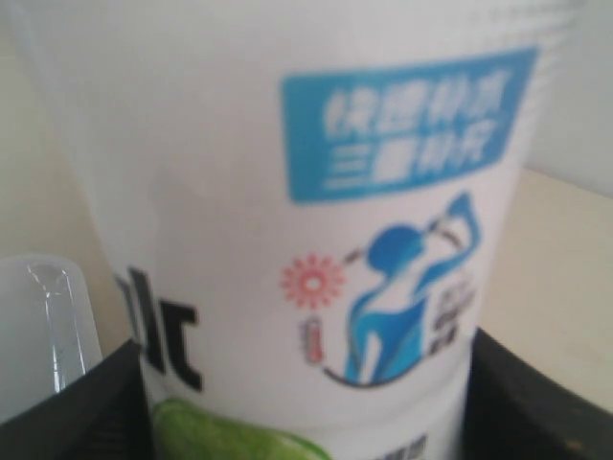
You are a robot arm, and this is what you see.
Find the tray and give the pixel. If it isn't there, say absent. (49, 327)
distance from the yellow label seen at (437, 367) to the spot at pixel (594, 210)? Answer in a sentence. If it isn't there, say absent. absent
